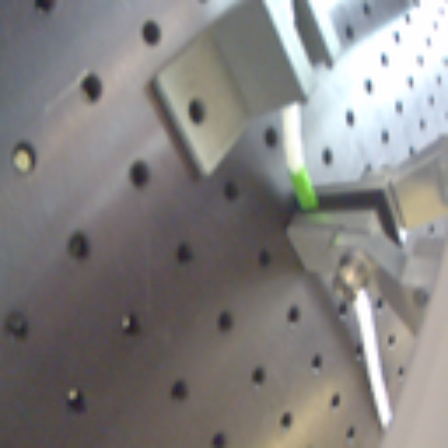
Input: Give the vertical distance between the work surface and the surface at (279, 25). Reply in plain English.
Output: Its height is 2.8 cm.
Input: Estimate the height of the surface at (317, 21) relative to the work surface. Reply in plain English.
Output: It's 2.8 cm up.
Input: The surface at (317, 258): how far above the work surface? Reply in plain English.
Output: It's 1.6 cm up.
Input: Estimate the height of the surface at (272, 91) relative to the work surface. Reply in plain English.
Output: Its height is 1.6 cm.
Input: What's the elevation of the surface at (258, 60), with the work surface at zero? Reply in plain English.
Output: It's 1.6 cm up.
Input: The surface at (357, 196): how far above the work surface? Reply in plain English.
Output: It's 3.0 cm up.
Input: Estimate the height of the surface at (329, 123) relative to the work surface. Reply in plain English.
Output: Its height is 0.0 cm.
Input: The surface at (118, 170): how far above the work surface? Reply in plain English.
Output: Its height is 0.0 cm.
